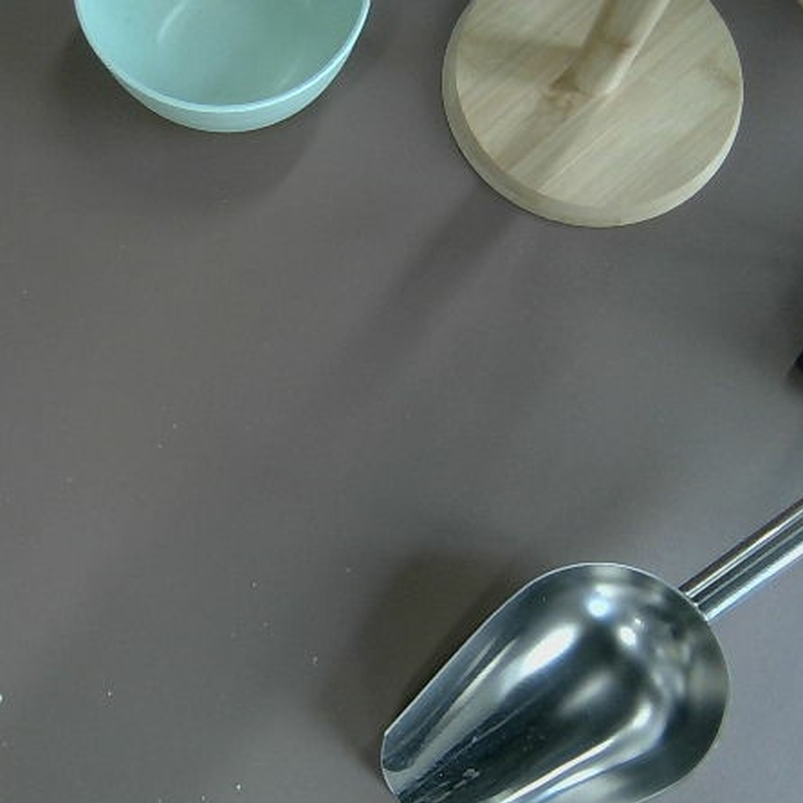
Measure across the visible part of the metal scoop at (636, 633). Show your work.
True size ~ 8.5 cm
Opposite edges: (602, 563), (699, 759)
Size in pixels = sqrt((699 - 602)**2 + (759 - 563)**2) = 219 px
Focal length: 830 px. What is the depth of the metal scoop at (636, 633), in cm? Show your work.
Depth = focal length * true size / size in pixels = 830 * 8.5 / 219 = 32.2 cm
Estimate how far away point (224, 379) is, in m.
0.398
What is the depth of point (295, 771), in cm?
36.7
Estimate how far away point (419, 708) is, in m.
0.354
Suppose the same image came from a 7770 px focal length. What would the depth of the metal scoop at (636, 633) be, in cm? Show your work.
Depth = focal length * true size / size in pixels = 7770 * 8.5 / 219 = 301.6 cm
